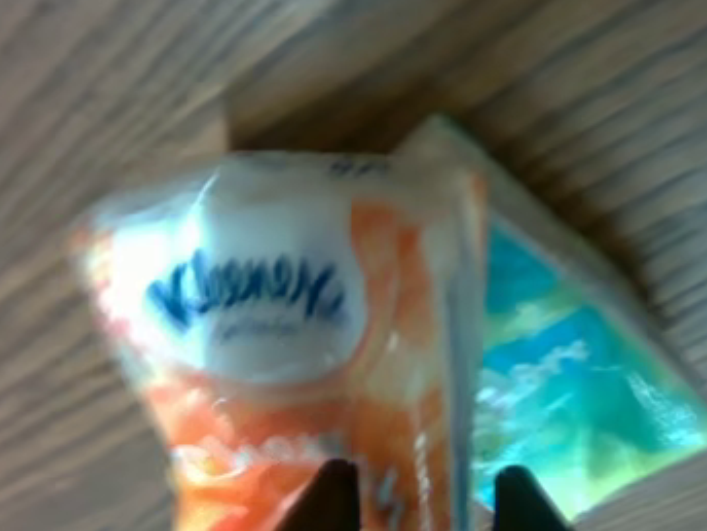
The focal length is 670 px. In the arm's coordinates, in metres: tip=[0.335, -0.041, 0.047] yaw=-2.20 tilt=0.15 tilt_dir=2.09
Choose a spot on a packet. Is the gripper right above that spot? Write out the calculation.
Packet: pixel (282, 268)
Going straight down, the gripper lands at: (460, 281)
Gap right in the image ≈ -0.023 m
Gap up in the image ≈ 0.029 m
Image right, in the arm's axes = (cos(yaw), sin(yaw)) = (cos(-2.20), sin(-2.20)) = (-0.589, -0.808)
Image up, in the arm's axes = (-sin(yaw), cos(yaw)) = (0.808, -0.589)
Move = gap right * image right + gap up * image up = -0.023 * (-0.589, -0.808) + 0.029 * (0.808, -0.589) = (0.037, 0.002) m
Target = tip + move = (0.335, -0.041) + (0.037, 0.002) = (0.372, -0.039) m
Length of the move = sqrt(0.037^2 + 0.002^2) = 0.037 m
Lined up (within 0.02 m)? 0.037 >= 0.02, so no
